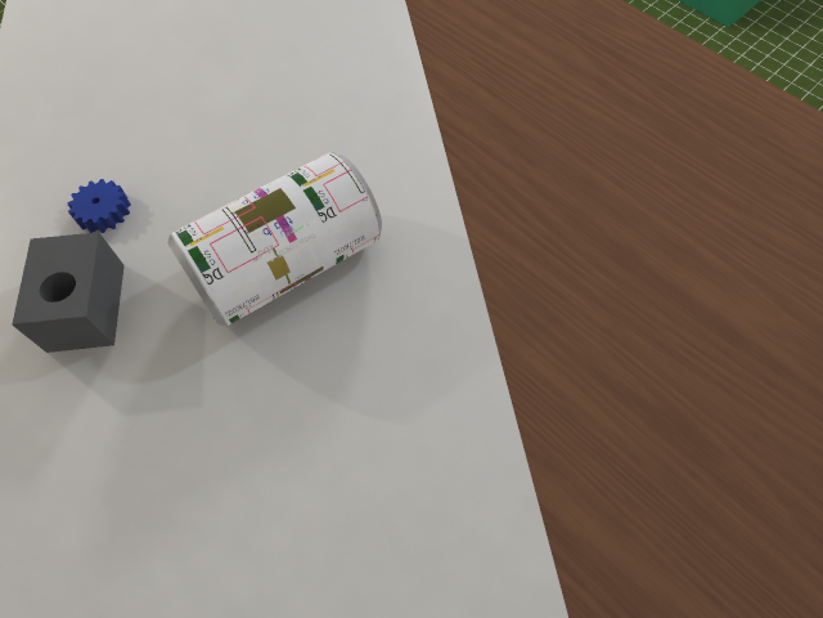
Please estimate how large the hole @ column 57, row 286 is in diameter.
21 mm
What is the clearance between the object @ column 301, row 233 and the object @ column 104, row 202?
73 mm
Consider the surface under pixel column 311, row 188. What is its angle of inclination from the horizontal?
6°
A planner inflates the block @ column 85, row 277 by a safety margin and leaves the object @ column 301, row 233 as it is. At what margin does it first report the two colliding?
46 mm
